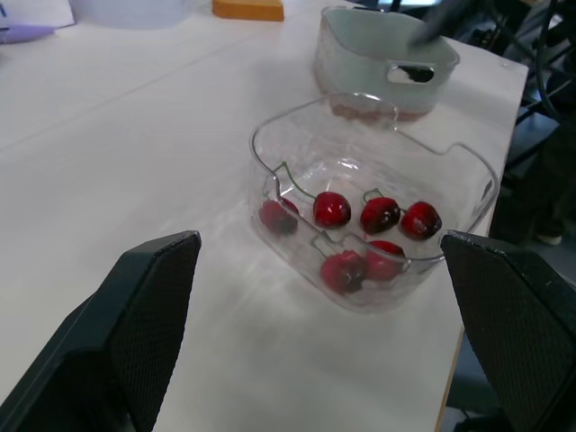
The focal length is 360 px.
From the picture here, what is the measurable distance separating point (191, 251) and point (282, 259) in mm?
172

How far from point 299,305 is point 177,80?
31.3 centimetres

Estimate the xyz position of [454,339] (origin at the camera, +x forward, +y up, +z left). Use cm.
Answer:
(24.7, -8.5, -11.5)

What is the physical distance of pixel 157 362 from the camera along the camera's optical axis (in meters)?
0.072

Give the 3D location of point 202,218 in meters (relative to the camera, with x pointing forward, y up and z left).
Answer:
(0.278, -0.001, 0.068)

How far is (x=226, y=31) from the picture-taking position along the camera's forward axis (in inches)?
20.85

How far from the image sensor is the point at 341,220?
0.956 feet

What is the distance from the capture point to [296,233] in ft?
0.855

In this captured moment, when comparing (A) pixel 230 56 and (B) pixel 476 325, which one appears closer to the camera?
(B) pixel 476 325

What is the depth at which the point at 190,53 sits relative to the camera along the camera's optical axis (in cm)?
46.6

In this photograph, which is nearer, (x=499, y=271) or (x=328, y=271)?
(x=499, y=271)

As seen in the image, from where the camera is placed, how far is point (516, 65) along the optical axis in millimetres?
659

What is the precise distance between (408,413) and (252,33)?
532mm

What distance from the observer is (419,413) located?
8.22 inches

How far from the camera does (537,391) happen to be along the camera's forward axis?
0.064 metres

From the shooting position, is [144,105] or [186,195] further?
[144,105]

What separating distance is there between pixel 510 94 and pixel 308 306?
527 millimetres
